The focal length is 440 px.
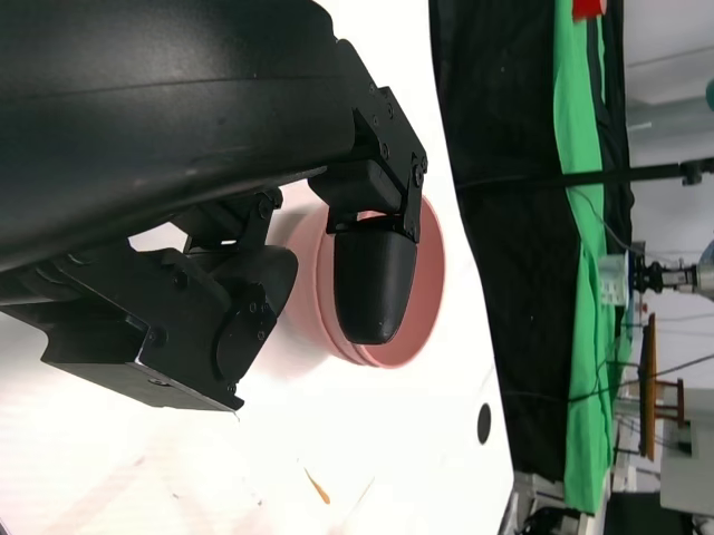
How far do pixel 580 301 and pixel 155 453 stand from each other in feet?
2.70

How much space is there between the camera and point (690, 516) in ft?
4.13

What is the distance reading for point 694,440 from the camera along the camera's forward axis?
1.34 meters

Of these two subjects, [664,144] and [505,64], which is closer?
[505,64]

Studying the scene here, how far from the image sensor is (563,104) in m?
0.76

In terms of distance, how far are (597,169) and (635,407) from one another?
2.921 ft

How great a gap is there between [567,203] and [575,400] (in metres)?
0.42

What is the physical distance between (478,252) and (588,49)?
440mm

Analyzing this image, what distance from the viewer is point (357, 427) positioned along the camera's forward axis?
389 mm

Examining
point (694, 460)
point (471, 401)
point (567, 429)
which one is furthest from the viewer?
point (694, 460)

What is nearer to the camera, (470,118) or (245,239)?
(245,239)

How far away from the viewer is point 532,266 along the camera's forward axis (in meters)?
0.88

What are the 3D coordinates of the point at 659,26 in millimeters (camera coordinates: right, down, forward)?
(1067, -869, 1572)

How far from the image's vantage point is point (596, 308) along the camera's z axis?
2.955 ft

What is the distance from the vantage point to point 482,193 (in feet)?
2.93

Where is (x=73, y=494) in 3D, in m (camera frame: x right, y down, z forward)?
(-0.132, 0.104, 0.200)

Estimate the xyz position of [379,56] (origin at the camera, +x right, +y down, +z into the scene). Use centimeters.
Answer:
(1.7, -20.8, 43.3)

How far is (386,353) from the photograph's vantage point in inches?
11.84

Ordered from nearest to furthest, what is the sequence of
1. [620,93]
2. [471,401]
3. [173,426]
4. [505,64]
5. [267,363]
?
[173,426]
[267,363]
[471,401]
[505,64]
[620,93]

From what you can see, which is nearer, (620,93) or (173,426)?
(173,426)

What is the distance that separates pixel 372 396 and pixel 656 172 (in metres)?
0.63

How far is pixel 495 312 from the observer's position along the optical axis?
0.95 meters

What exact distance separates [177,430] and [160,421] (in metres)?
0.01
